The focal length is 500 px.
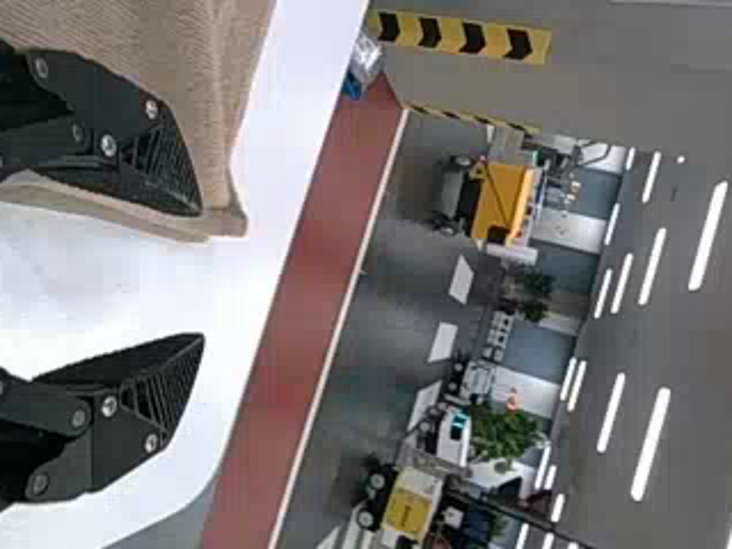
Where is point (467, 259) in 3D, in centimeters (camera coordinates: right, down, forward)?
(150.1, -21.9, 729.5)

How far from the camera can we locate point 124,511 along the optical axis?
30.2 cm

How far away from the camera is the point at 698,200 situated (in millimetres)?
6505

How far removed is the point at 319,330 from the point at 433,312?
320.8 centimetres

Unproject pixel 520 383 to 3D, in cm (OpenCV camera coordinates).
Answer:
(462.8, 325.6, 1477.8)

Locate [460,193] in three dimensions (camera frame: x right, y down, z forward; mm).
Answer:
(886, -757, 4616)

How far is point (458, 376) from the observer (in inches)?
367.84

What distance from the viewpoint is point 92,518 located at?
280mm

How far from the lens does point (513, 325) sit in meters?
15.085

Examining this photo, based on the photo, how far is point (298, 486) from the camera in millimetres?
3218

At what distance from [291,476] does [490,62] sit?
2.547m

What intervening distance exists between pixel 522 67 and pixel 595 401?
341.39 inches

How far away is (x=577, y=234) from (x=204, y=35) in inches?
591.53

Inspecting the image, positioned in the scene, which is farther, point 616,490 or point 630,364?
point 630,364

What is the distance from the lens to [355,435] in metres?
4.149

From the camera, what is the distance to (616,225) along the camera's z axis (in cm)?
1277.3

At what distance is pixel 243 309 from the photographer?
0.371 metres

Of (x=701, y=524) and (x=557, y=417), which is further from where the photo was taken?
(x=557, y=417)

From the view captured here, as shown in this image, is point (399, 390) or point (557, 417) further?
point (557, 417)

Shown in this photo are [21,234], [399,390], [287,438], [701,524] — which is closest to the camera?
[21,234]

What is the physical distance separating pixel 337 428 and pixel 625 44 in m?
2.951

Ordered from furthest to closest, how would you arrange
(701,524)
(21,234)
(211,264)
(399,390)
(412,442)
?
(412,442)
(399,390)
(701,524)
(211,264)
(21,234)

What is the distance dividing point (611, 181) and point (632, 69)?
12.641 m
